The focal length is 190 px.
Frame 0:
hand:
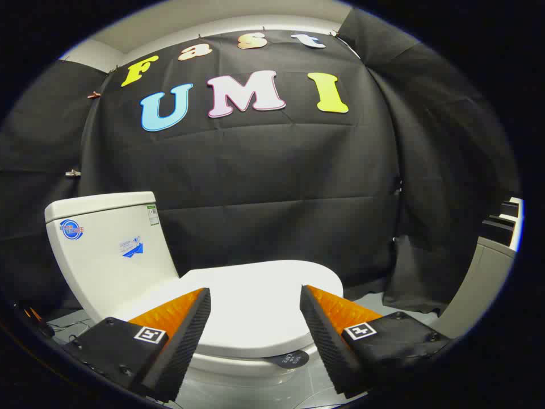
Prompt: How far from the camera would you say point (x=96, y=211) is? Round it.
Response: 26 cm.

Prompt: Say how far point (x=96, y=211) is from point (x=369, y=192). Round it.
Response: 97 cm.

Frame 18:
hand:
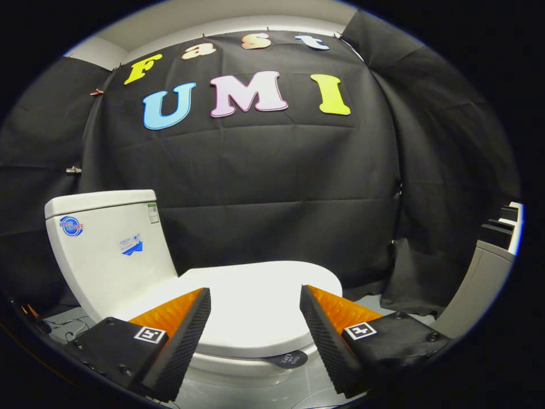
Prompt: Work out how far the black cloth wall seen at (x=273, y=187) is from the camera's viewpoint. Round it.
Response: 77 cm.

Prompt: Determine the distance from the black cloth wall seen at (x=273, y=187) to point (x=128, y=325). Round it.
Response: 73 cm.

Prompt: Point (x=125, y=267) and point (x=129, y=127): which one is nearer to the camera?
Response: Point (x=125, y=267).

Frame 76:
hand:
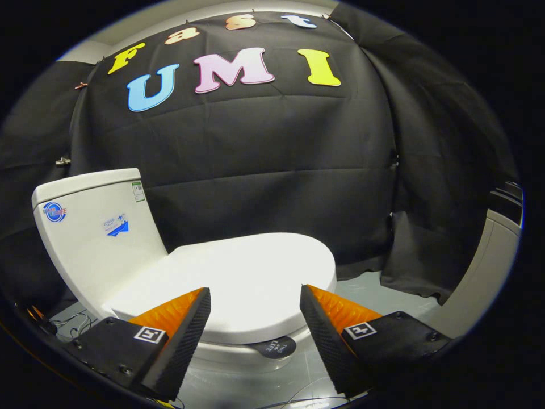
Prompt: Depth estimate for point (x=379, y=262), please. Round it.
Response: 85 cm.

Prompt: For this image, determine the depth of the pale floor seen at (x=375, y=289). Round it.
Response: 69 cm.

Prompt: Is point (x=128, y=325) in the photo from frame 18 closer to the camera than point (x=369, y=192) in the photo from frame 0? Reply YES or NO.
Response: YES.

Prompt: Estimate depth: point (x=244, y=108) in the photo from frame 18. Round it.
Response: 74 cm.

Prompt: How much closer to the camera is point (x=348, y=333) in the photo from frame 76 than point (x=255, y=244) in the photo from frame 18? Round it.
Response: 71 cm.

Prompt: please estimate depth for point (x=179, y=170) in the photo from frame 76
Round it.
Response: 70 cm.

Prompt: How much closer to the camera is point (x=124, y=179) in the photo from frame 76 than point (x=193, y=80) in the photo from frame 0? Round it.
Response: 37 cm.

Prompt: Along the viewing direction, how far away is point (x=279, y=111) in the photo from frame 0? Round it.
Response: 75 cm.

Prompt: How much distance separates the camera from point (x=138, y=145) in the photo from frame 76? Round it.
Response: 66 cm.

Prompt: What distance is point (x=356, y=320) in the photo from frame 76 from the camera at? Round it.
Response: 8 cm.

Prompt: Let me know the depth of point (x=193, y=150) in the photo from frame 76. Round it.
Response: 69 cm.

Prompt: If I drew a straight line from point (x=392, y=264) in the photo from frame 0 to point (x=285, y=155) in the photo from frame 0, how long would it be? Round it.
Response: 82 cm.

